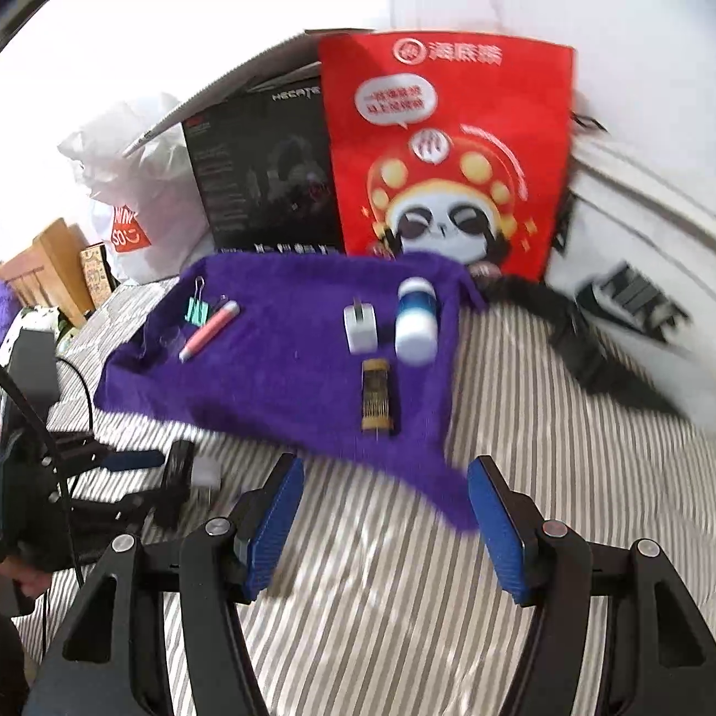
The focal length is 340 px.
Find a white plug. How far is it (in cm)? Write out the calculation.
Pixel: (358, 316)
Edge pixels: (356, 300), (364, 352)
Size in pixels = √((364 − 356)² + (352 − 300)²) = 53 px
Real size ≈ 4.6 cm
Depth = focal length × real size / size in pixels = 340 × 4.6 / 53 = 29.5 cm
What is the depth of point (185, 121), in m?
0.276
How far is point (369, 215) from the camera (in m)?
0.331
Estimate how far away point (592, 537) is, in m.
0.182
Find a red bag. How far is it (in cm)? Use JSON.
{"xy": [450, 128], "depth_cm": 24.2}
